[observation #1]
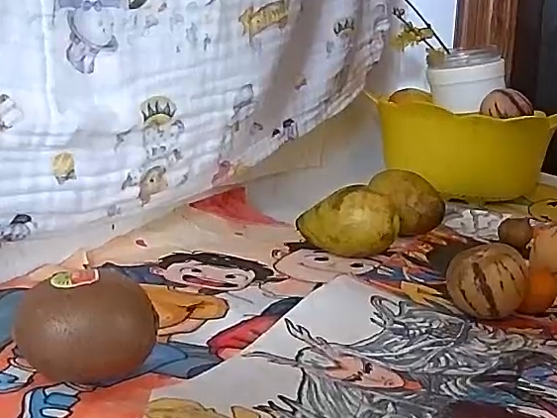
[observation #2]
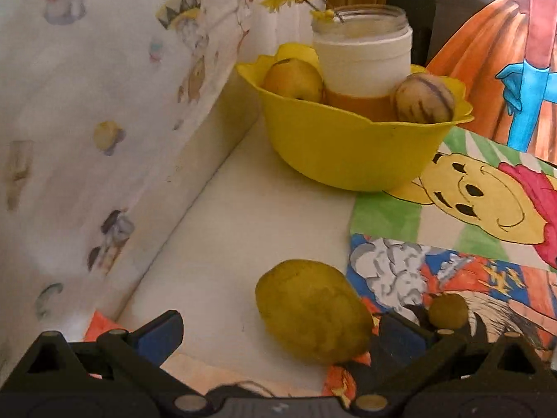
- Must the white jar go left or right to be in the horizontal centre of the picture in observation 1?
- left
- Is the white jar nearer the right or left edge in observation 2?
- right
